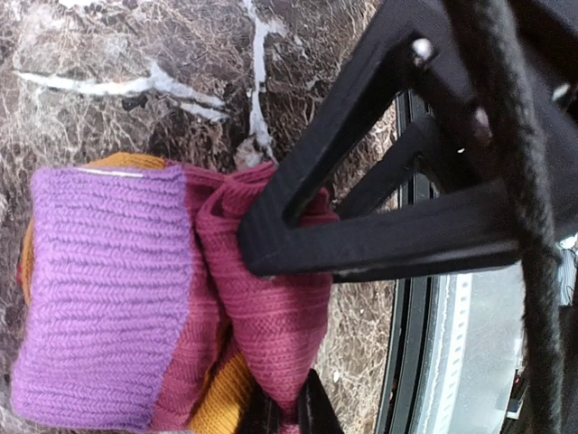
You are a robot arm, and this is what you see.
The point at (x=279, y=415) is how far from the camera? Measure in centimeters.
7.1 centimeters, roughly.
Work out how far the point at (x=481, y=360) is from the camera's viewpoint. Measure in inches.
It's roughly 10.4 inches from the lens.
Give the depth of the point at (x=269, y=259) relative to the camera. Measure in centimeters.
7.3 centimeters, roughly.
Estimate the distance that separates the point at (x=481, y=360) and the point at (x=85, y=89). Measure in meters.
The distance is about 0.387 meters.
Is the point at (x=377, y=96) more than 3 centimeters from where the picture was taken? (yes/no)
Yes
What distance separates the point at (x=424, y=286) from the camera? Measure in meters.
I'd say 0.183 meters.
